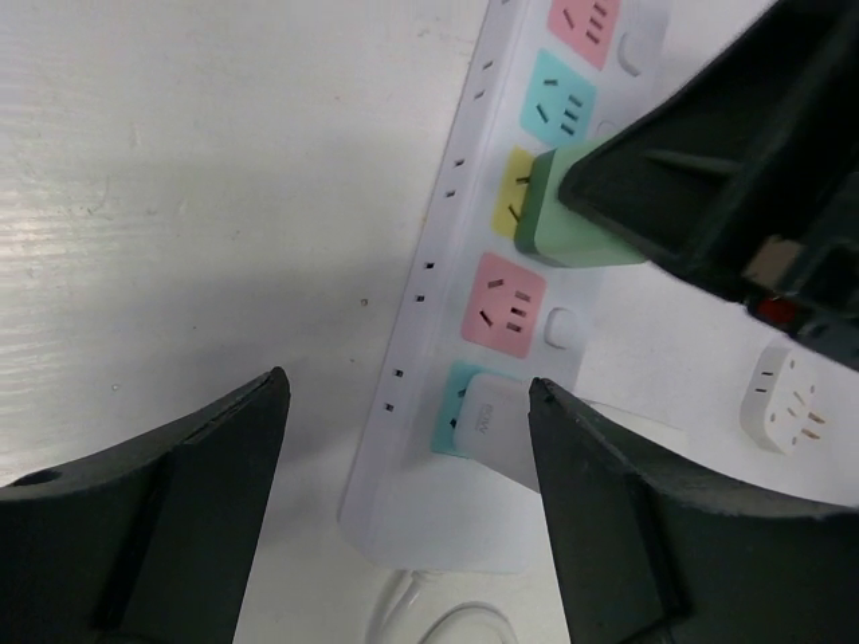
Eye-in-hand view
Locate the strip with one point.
<443, 242>
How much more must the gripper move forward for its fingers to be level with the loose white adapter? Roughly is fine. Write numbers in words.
Ten centimetres
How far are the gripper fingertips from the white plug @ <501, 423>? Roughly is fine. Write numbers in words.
Four centimetres
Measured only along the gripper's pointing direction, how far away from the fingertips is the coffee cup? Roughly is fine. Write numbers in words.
Not found
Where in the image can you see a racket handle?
No racket handle in view
